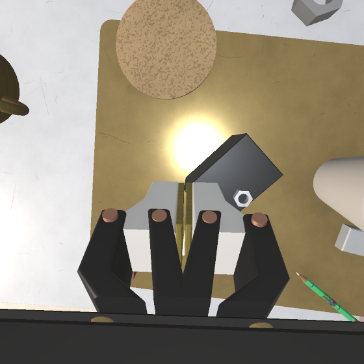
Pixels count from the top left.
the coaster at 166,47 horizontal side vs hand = left
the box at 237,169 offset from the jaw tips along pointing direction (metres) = 0.089
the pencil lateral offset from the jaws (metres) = 0.169 to the right
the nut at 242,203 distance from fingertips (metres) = 0.109
